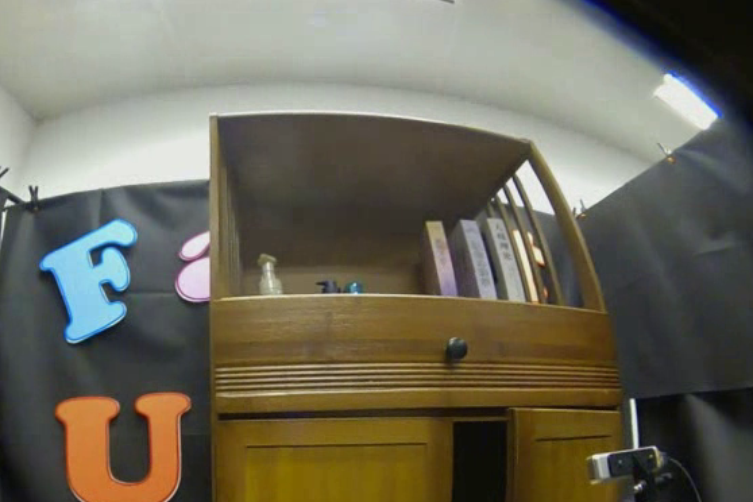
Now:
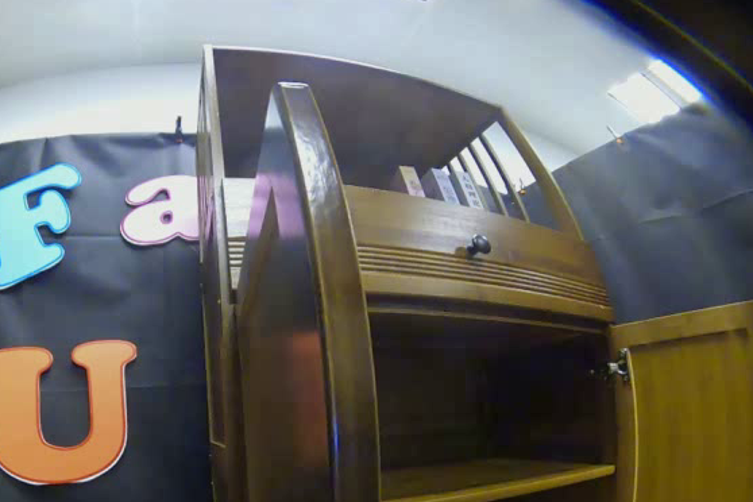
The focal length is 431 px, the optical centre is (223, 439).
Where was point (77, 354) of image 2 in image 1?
[140, 404]
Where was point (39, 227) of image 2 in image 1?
[103, 284]
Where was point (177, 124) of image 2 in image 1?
hidden
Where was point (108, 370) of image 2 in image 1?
[166, 419]
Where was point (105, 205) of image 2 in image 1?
[161, 261]
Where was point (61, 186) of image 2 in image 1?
[119, 243]
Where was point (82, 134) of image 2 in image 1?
[135, 185]
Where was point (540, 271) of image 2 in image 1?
[533, 362]
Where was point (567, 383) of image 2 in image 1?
hidden
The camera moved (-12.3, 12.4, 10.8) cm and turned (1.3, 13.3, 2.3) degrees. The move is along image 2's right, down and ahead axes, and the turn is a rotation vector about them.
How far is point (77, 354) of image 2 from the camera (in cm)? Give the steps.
In image 1: (140, 404)
Lens distortion: too large to triangulate
Depth by eye ≈ 76.5 cm
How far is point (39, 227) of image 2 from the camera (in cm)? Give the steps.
In image 1: (103, 284)
Lens distortion: too large to triangulate
Depth by eye ≈ 74.8 cm
